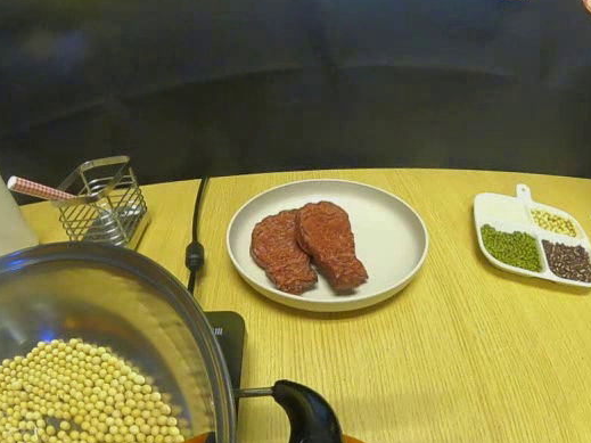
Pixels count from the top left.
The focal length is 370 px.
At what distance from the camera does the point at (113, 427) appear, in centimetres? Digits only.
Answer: 15.6
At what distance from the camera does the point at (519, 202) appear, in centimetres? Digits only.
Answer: 43.2
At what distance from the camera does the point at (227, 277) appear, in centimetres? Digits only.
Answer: 35.7
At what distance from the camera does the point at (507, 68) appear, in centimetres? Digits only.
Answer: 45.4
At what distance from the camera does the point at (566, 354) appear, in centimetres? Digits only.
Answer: 24.7
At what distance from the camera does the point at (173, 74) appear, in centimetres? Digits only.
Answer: 46.5
